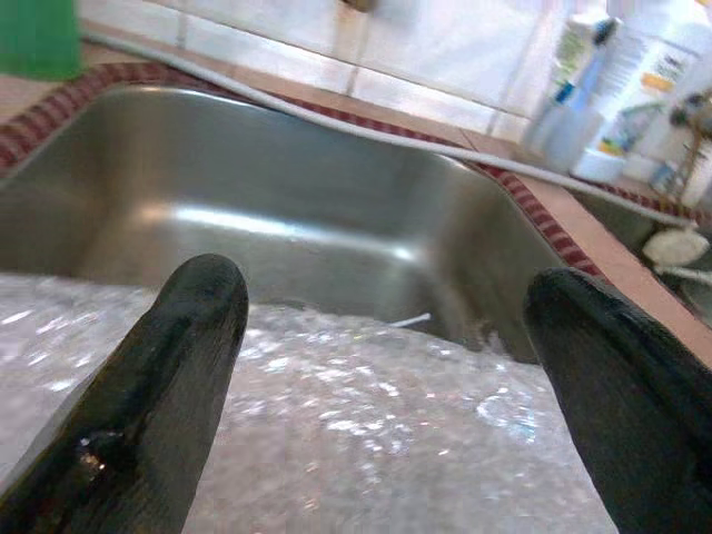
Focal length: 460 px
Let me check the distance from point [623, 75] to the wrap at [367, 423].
roughly 52.7 cm
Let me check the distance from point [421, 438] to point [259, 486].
roughly 5.5 cm
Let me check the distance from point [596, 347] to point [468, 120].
roughly 54.4 cm
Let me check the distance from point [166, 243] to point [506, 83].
roughly 44.0 cm
